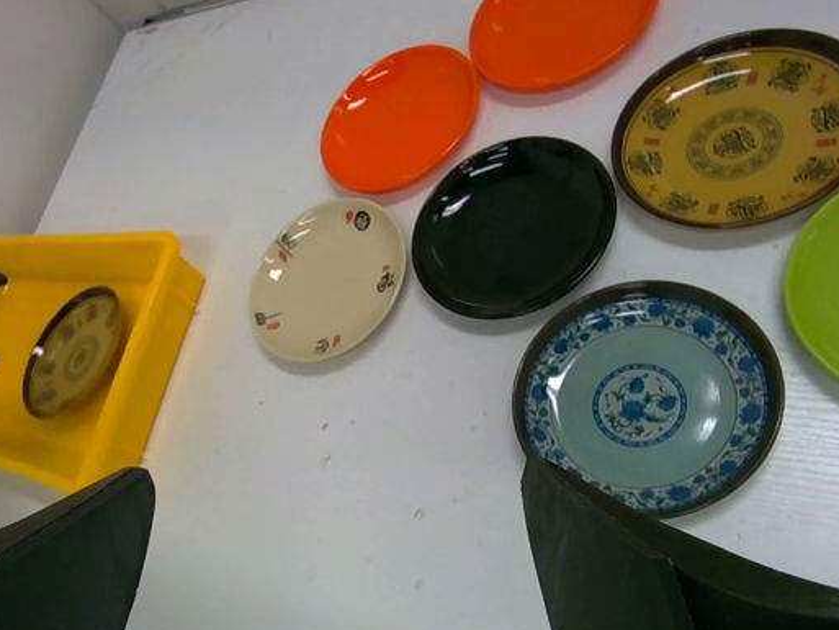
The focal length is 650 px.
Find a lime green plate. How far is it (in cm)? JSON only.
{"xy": [834, 259], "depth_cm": 36.3}
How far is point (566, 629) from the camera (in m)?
0.120
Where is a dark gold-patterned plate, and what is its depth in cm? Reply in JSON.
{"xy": [71, 357], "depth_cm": 64.4}
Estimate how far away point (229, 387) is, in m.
0.566
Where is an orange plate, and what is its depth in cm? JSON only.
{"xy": [406, 112], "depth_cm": 56.9}
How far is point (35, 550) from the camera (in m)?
0.096
